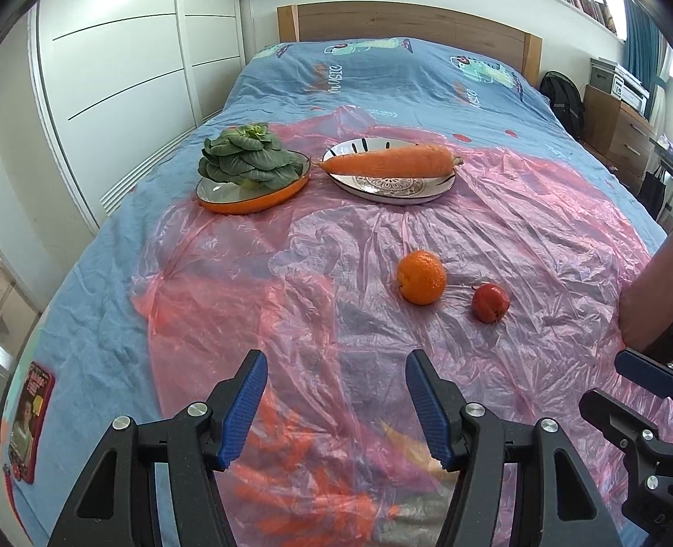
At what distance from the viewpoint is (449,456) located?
5.9 cm

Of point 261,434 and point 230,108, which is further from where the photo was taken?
point 230,108

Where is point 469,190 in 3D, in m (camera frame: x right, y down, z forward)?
(0.179, -0.113, 0.330)

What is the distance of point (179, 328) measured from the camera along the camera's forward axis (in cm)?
20.0

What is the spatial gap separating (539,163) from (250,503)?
2.164ft

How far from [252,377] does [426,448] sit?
4.98 inches

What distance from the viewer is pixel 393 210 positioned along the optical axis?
0.30 meters

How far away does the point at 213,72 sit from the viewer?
40.26 inches

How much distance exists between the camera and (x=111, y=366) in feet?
0.61

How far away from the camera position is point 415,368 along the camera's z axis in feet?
0.34

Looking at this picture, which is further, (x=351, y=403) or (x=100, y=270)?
(x=100, y=270)

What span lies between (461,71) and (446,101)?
0.909 feet

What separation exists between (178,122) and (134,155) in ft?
0.95

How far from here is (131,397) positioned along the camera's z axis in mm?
169

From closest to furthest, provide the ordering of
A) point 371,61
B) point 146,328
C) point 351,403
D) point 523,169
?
point 351,403, point 146,328, point 523,169, point 371,61

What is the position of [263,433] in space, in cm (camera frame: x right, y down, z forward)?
(-4.6, 10.0, 14.9)

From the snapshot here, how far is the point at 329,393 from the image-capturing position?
0.17 meters

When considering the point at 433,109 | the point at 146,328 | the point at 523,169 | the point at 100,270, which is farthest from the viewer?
the point at 433,109

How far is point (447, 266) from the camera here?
9.74 inches

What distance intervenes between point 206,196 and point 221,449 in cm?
35.2

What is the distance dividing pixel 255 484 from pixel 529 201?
0.45m

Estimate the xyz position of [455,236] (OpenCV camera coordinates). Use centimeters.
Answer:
(12.5, -3.9, 27.1)

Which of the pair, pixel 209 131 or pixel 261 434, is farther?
pixel 209 131
